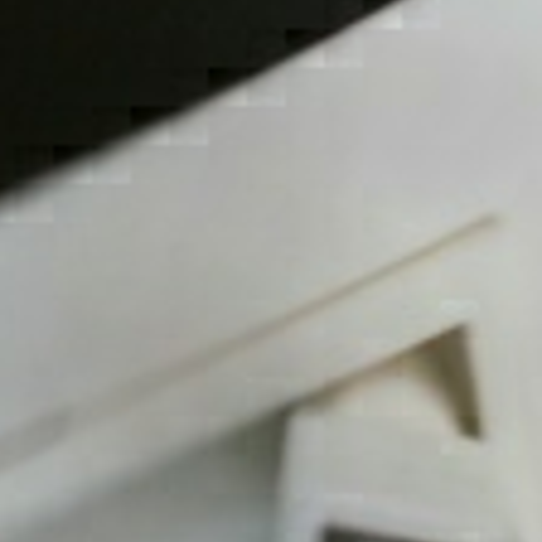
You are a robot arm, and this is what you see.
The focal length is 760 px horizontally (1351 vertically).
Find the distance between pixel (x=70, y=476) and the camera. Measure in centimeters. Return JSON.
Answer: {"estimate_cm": 12.3}
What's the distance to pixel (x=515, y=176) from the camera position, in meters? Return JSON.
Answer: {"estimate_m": 0.109}
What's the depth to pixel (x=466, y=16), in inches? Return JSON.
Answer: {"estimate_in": 4.2}
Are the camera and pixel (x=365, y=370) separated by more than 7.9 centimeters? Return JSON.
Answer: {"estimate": true}
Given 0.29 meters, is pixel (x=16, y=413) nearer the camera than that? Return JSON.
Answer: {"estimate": true}
